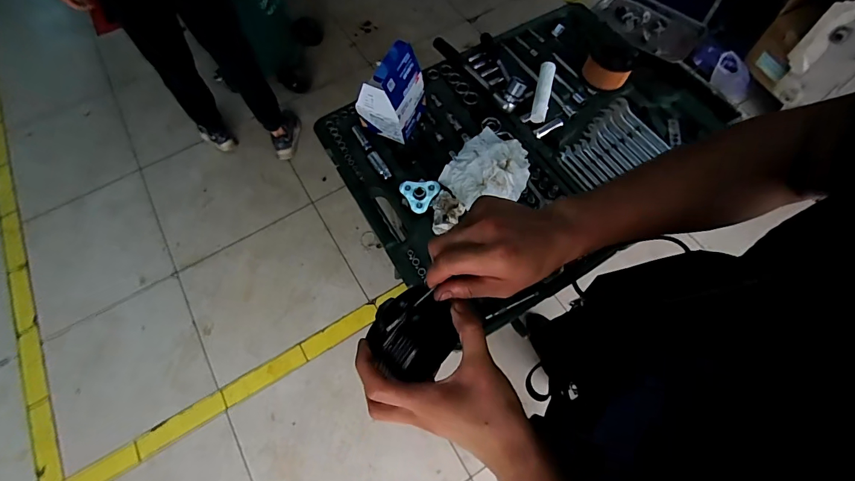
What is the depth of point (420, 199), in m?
0.74
